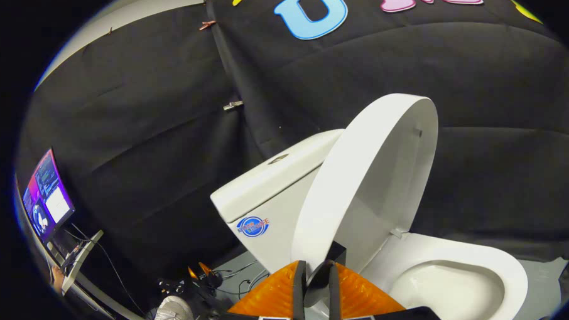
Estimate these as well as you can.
Q: does the white tank at pixel (269, 191) exceed 6 in in distance from the camera
A: yes
Q: Which is nearer to the camera, would you say: pixel (436, 183) or pixel (421, 226)?
A: pixel (436, 183)
Q: Compare pixel (251, 227) with pixel (346, 294): which one is closer to the camera?
A: pixel (346, 294)
Q: Can you estimate how far pixel (434, 101) is from the white tank at pixel (269, 191)? Use inches. A rough figure will do.
A: roughly 22 in
Q: Estimate how far from the lens pixel (434, 101) is. Use inches. A rough figure will do.
A: roughly 19 in
Q: Pixel (208, 291) and pixel (421, 226): distance? Use inches. A rough figure will do.
A: roughly 49 in
Q: Measure how much further back pixel (208, 291) is relative to pixel (283, 251). Use inches. A rough figure will do.
A: roughly 23 in
